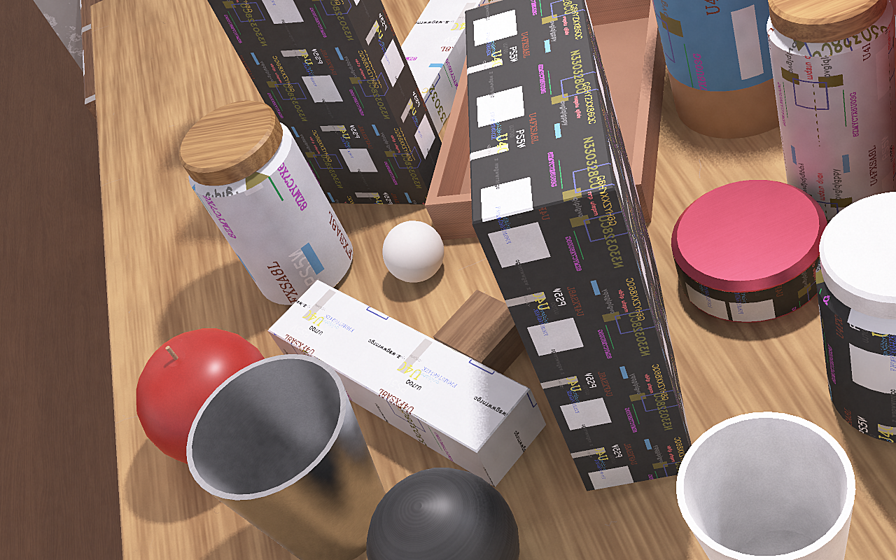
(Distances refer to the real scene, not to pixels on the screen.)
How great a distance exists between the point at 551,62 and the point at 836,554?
0.239 meters

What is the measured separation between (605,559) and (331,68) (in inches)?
13.52

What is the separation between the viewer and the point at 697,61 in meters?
0.673

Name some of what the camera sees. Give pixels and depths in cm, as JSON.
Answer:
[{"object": "can", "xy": [749, 250], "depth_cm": 59.8}, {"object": "jar", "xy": [265, 200], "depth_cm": 66.4}]

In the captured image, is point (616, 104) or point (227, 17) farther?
point (616, 104)

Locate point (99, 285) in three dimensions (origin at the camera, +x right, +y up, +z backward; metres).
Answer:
(-0.647, -0.010, -2.029)

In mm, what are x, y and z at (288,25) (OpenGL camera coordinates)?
(-98, 156, -670)

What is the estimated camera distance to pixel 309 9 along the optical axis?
0.654 metres

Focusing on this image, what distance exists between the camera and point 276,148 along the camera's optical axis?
66.0 centimetres

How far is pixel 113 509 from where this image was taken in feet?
5.413

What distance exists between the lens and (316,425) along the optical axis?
60.2 cm

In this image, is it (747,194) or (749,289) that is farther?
(747,194)

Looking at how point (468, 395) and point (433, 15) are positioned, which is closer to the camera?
point (468, 395)

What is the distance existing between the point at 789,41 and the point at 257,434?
347 millimetres

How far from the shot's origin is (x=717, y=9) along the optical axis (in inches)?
25.12

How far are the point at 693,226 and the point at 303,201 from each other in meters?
0.239

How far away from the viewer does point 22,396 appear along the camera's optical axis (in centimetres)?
189.0

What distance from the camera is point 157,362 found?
0.631 meters
